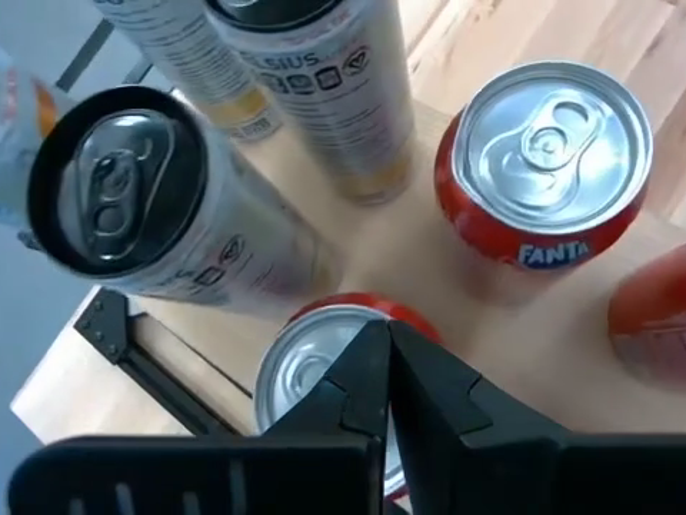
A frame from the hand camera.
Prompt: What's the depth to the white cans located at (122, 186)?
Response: approx. 4.8 in

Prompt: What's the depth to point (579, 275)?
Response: approx. 9.3 in

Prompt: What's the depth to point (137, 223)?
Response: approx. 4.7 in

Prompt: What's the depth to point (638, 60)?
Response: approx. 15.6 in

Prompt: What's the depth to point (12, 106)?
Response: approx. 5.7 in

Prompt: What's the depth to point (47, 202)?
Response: approx. 5.0 in

